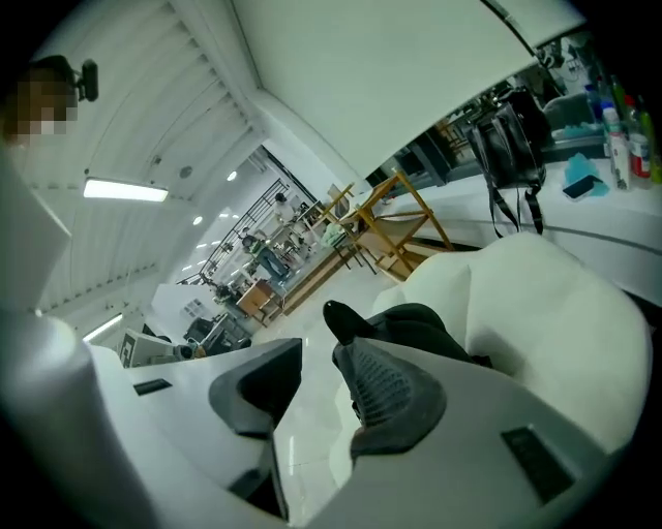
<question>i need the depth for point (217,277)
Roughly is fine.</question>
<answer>approximately 13 feet</answer>
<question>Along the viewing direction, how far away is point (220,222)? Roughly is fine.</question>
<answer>approximately 14 feet</answer>
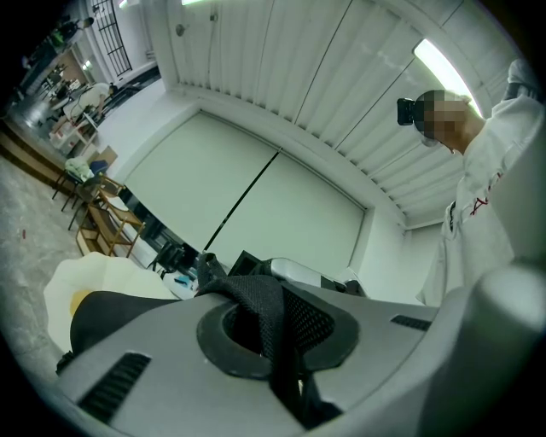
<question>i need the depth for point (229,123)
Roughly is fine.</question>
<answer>approximately 6 feet</answer>
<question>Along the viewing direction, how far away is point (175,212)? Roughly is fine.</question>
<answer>approximately 4 feet</answer>
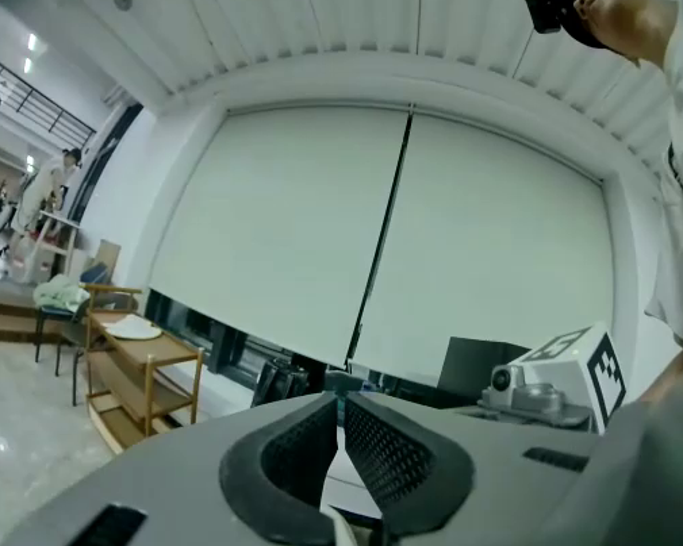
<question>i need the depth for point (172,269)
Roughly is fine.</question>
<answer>approximately 4 feet</answer>
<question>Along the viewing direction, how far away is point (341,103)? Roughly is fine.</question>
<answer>approximately 5 feet</answer>
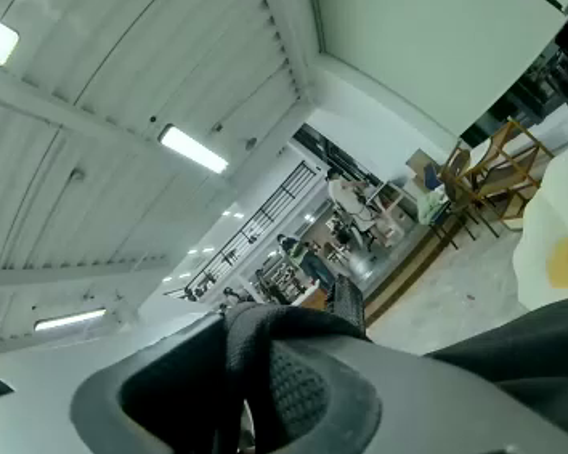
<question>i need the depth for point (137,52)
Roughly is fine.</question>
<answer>approximately 4 feet</answer>
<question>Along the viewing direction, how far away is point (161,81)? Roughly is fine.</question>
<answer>approximately 5 feet</answer>
